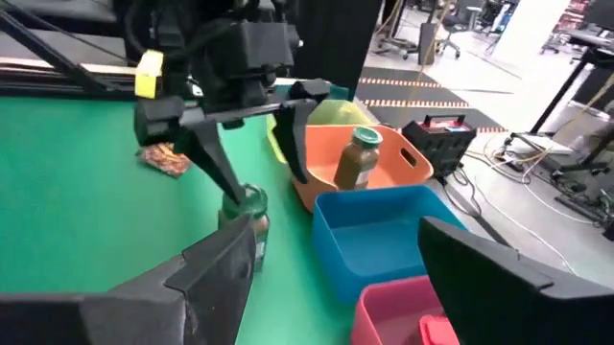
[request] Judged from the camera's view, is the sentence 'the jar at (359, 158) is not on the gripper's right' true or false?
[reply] false
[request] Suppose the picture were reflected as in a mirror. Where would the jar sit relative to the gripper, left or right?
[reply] left
